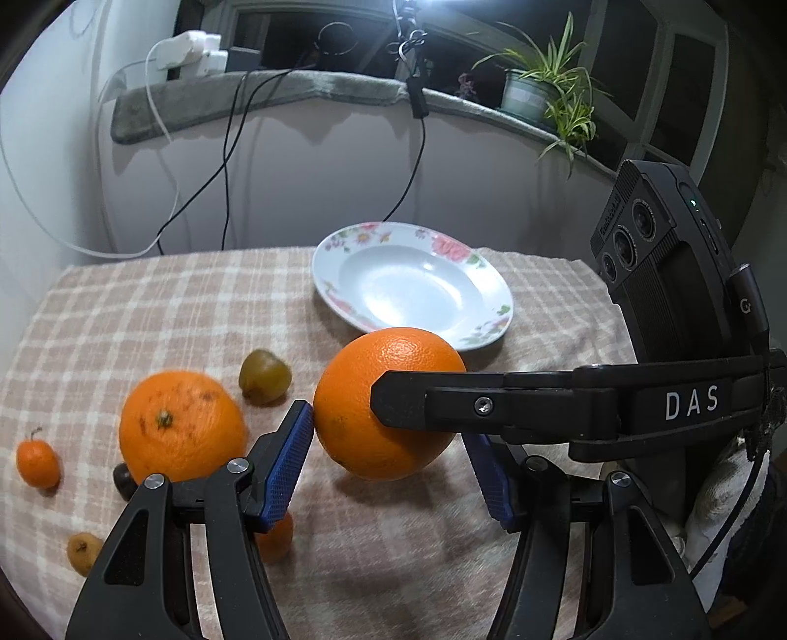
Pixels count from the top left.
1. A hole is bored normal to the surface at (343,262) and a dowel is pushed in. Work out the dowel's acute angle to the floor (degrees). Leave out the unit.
58
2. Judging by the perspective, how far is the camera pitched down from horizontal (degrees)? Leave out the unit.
41
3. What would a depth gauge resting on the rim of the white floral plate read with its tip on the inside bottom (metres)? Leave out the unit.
0.026
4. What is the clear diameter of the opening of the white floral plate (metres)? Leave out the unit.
0.164
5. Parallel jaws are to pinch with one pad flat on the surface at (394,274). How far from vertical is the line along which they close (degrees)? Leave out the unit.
9
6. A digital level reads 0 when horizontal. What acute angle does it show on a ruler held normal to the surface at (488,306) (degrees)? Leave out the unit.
56
